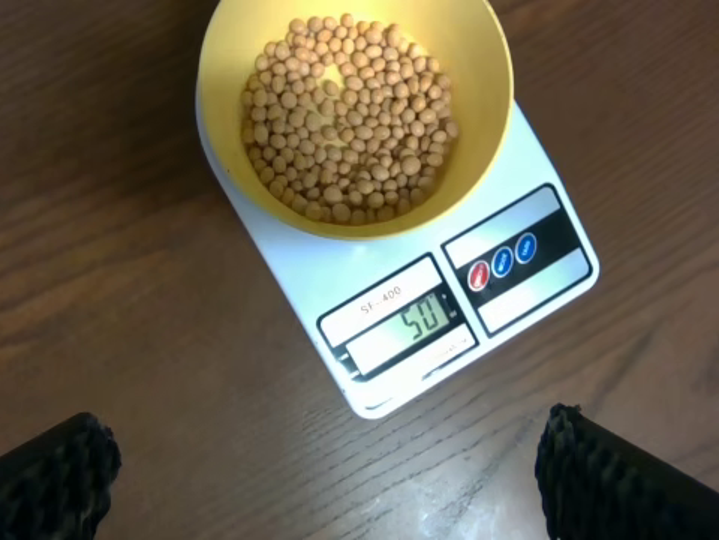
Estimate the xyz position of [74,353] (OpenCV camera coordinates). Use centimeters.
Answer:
(-14.9, 4.3, 24.4)

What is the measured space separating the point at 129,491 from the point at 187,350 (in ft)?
0.258

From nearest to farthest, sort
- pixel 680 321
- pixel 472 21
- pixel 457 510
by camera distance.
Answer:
1. pixel 472 21
2. pixel 457 510
3. pixel 680 321

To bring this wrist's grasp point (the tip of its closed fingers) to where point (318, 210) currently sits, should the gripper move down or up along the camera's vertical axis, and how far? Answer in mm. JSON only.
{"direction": "up", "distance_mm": 60}

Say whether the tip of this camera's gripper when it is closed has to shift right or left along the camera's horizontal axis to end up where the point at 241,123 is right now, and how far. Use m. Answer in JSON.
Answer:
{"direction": "left", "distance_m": 0.046}

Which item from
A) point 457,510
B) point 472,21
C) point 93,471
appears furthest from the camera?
point 457,510

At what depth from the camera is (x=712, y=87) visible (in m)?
0.295

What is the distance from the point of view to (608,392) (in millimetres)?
280

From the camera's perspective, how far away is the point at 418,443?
265 mm

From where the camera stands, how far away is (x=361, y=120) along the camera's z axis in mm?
215

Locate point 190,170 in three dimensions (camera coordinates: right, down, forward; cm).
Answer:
(-9.0, -5.3, 25.5)

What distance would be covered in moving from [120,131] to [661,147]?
0.996 ft

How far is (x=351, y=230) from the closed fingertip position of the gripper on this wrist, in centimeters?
11.8

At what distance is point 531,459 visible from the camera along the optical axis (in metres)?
0.272

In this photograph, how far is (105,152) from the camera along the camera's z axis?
25.0cm

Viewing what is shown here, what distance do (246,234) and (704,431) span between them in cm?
28.1

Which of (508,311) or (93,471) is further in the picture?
(508,311)

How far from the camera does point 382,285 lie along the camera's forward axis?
0.797ft

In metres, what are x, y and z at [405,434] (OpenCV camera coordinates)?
(0.024, 0.088, 0.264)

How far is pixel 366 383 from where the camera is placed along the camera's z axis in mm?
244

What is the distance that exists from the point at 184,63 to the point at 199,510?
9.36 inches

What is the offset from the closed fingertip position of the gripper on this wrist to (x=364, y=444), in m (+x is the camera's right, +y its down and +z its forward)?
(0.009, 0.060, 0.166)

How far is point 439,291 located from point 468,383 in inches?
2.28

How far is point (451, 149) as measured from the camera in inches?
8.55

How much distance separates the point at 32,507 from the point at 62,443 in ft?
0.035

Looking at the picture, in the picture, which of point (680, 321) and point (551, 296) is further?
point (680, 321)
